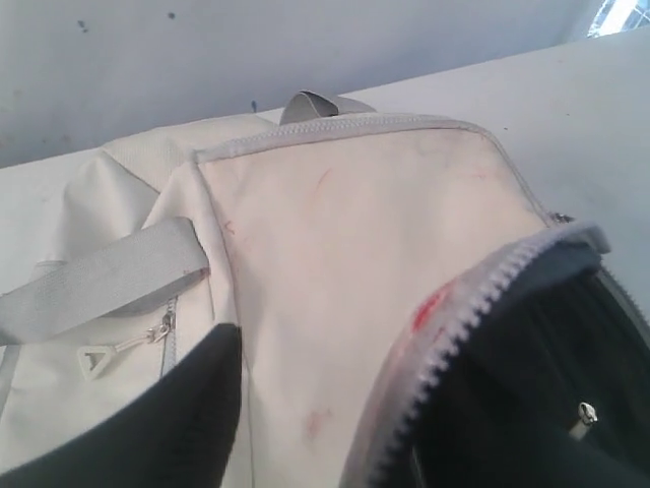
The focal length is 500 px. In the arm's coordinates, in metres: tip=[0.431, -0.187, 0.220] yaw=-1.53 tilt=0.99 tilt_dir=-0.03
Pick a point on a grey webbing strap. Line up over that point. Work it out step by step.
Grey webbing strap: at (127, 279)
Going straight down, the gripper lands at: (293, 471)
Offset right in the picture ≈ -0.110 m
Offset up in the picture ≈ 0.119 m
Picture right, in the arm's axes = (cos(yaw), sin(yaw)) = (cos(-1.53), sin(-1.53)) = (0.041, -0.999)
Picture up, in the arm's axes = (-sin(yaw), cos(yaw)) = (0.999, 0.041)
Move = offset right · picture right + offset up · picture up = -0.110 · (0.041, -0.999) + 0.119 · (0.999, 0.041) = (0.114, 0.115) m
New position = tip + move = (0.431, -0.187) + (0.114, 0.115) = (0.545, -0.072) m
Length of the move = √(0.114² + 0.115²) = 0.162 m
Lined up to begin with (within 0.02 m)? 0.162 ≥ 0.02, so no
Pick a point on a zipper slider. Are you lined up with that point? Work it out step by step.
Zipper slider: at (587, 416)
Going straight down, the gripper lands at: (293, 471)
Offset right in the picture ≈ 0.173 m
Offset up in the picture ≈ 0.037 m
Picture right, in the arm's axes = (cos(yaw), sin(yaw)) = (cos(-1.53), sin(-1.53)) = (0.041, -0.999)
Picture up, in the arm's axes = (-sin(yaw), cos(yaw)) = (0.999, 0.041)
Move = offset right · picture right + offset up · picture up = 0.173 · (0.041, -0.999) + 0.037 · (0.999, 0.041) = (0.044, -0.171) m
New position = tip + move = (0.431, -0.187) + (0.044, -0.171) = (0.475, -0.358) m
Length of the move = √(0.044² + (-0.171)²) = 0.177 m
Lined up (within 0.02 m)? 0.177 ≥ 0.02, so no
